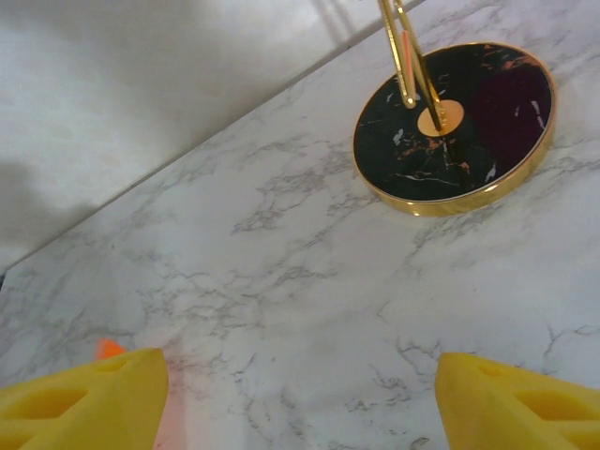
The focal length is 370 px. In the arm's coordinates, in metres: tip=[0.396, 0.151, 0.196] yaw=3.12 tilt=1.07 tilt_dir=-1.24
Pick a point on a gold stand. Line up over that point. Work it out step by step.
Gold stand: at (456, 127)
Going straight down, the gripper lands at: (461, 415)
Gap right in the picture ~ 0.043 m
Gap up in the picture ~ 0.195 m
Picture right, in the arm's axes = (cos(yaw), sin(yaw)) = (cos(3.12), sin(3.12)) = (-1.000, 0.022)
Picture up, in the arm's axes = (-sin(yaw), cos(yaw)) = (-0.022, -1.000)
Move = gap right * picture right + gap up * picture up = 0.043 * (-1.000, 0.022) + 0.195 * (-0.022, -1.000) = (-0.047, -0.194) m
Goal = tip + move = (0.396, 0.151) + (-0.047, -0.194) = (0.349, -0.043) m
Length of the move = sqrt((-0.047)**2 + (-0.194)**2) = 0.200 m
Already lined up (within 0.02 m)? 0.200 >= 0.02, so no
